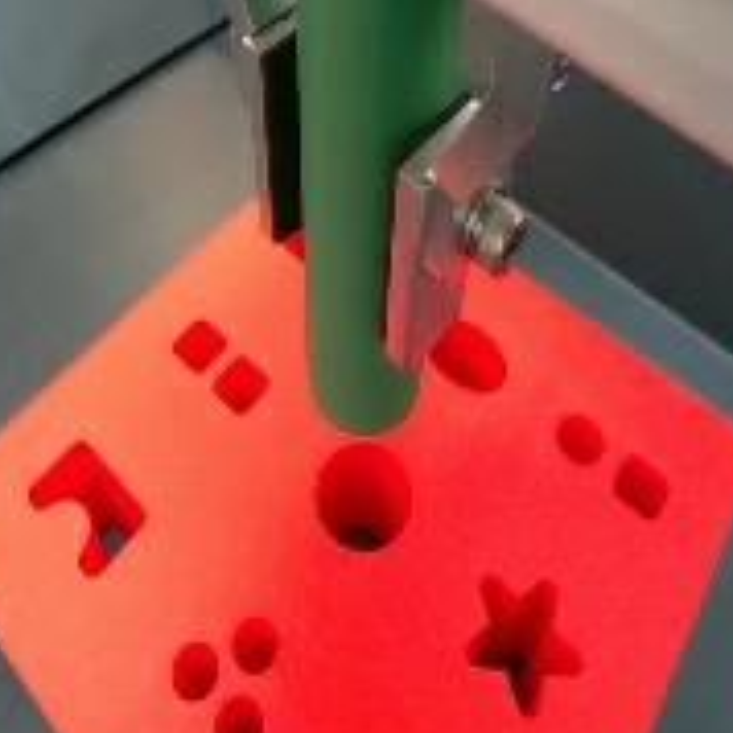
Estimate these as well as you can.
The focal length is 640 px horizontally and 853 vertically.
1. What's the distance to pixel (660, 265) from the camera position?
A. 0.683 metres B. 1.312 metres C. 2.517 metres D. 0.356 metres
D
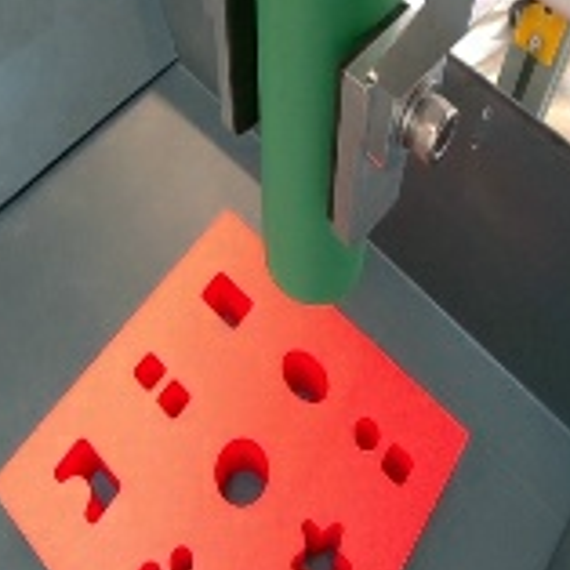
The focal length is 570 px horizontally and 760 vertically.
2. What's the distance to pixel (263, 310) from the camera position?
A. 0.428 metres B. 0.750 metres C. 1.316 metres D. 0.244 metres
A
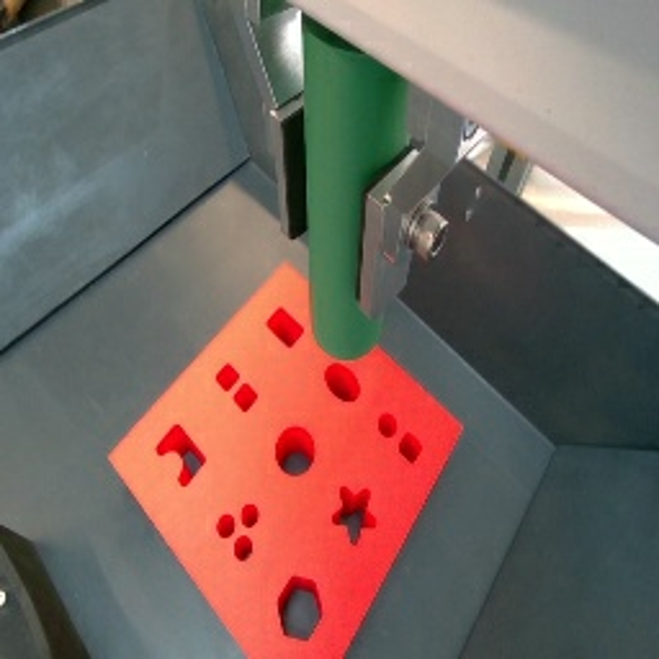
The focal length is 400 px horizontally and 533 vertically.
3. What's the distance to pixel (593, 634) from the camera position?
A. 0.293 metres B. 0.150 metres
A
